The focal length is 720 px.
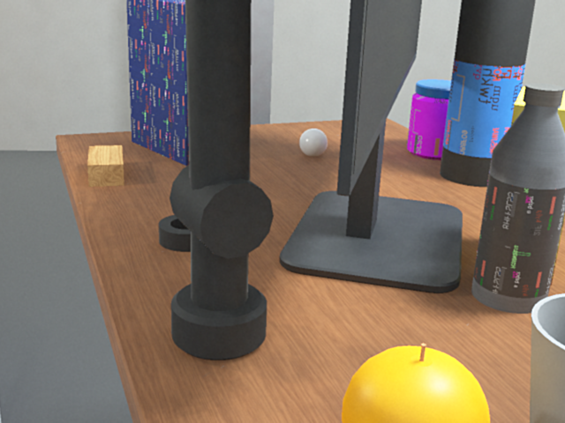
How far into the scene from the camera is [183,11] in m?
0.889

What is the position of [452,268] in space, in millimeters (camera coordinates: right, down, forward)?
(158, 53, 668)

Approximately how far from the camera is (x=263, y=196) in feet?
1.626

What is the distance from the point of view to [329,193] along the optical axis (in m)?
0.850

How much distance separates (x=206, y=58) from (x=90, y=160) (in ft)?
1.498

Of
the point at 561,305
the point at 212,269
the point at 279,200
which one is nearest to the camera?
the point at 561,305

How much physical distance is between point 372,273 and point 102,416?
1499 mm

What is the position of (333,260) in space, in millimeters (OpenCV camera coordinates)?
(48, 46, 674)

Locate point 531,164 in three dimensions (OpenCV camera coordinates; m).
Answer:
(0.197, -0.037, 0.566)

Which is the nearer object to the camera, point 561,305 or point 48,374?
point 561,305

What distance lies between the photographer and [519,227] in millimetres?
585

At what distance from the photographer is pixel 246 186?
486 mm

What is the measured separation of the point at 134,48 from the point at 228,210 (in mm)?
582

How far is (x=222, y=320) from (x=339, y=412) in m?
0.105

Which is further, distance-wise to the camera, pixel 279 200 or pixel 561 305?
pixel 279 200

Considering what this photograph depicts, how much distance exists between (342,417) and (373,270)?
26.2 centimetres

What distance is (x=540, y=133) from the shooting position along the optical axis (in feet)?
1.862

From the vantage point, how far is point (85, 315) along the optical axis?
2.448 metres

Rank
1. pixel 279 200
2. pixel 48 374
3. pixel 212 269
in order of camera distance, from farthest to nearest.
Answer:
1. pixel 48 374
2. pixel 279 200
3. pixel 212 269

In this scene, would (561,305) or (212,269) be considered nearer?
(561,305)

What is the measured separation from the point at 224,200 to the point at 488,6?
0.521 m

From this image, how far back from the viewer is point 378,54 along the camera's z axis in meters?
0.490

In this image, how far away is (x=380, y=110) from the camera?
55.2cm
